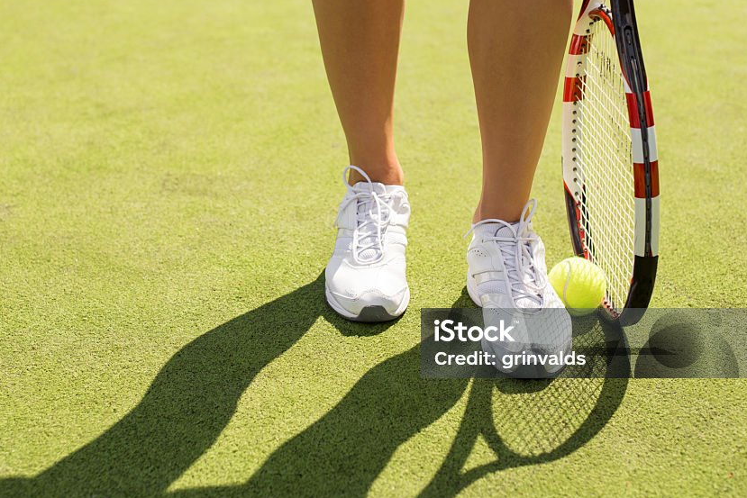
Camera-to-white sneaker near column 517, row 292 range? The white sneaker near column 517, row 292 appears at a camera distance of 4.4 feet.
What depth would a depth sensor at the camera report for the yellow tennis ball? Along the camera's viewing axis, the yellow tennis ball is 4.4 feet out.
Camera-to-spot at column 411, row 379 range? Along the camera's viewing axis, the spot at column 411, row 379 is 4.2 feet out.
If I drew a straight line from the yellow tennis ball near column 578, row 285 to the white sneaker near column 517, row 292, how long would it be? distance from the yellow tennis ball near column 578, row 285 to the white sneaker near column 517, row 292 is roughly 0.2 feet
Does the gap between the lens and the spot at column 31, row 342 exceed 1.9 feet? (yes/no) Yes
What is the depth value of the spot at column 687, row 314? The depth of the spot at column 687, row 314 is 4.5 feet.
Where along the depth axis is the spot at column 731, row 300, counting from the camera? The depth at the spot at column 731, row 300 is 4.6 feet.
